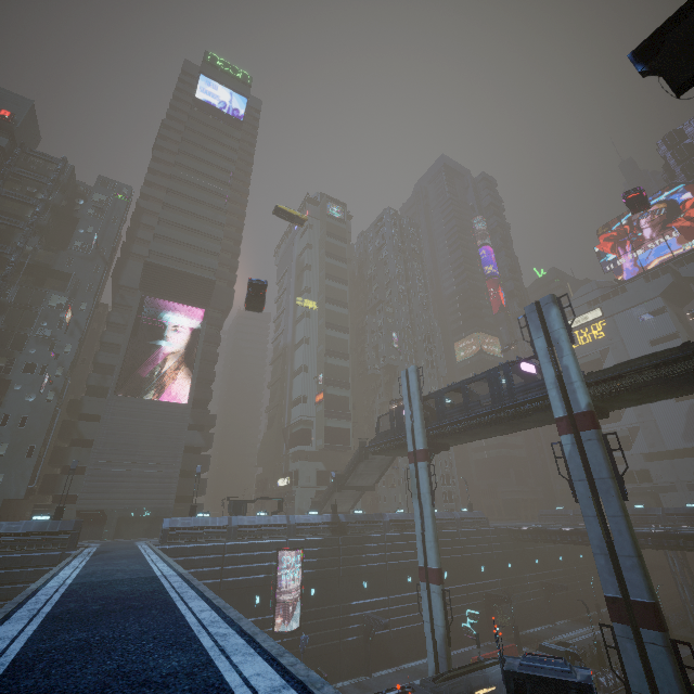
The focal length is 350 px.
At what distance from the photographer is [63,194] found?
4962 centimetres

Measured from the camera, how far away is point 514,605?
45.6 meters

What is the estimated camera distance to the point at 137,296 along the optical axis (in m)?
47.0

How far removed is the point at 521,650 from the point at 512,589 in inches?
359

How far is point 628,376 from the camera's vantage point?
19656 mm

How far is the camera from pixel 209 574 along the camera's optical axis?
30.3m

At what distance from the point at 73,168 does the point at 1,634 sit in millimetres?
63901

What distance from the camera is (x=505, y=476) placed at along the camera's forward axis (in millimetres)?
76938

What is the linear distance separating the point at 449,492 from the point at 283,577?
41496 mm

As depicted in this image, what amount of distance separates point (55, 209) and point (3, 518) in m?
38.6

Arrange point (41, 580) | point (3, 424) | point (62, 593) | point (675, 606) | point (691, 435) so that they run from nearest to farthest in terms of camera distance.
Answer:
point (62, 593) < point (41, 580) < point (3, 424) < point (675, 606) < point (691, 435)

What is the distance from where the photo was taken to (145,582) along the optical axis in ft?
39.7

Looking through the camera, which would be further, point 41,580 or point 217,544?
point 217,544

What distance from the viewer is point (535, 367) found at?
28.6 m

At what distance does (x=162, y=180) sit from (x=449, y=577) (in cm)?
7403

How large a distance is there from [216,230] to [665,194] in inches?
3701

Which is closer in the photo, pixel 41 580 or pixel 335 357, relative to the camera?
pixel 41 580

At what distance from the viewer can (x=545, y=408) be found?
23562 mm

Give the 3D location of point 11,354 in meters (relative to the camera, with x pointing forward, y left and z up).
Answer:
(39.16, 37.87, -0.80)

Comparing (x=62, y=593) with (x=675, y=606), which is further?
(x=675, y=606)

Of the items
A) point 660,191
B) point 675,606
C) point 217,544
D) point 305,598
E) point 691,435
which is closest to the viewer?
point 217,544

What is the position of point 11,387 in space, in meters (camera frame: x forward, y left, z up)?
(38.03, 36.78, -4.46)

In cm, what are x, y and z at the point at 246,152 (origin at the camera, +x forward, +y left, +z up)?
(7312, 2114, 4102)
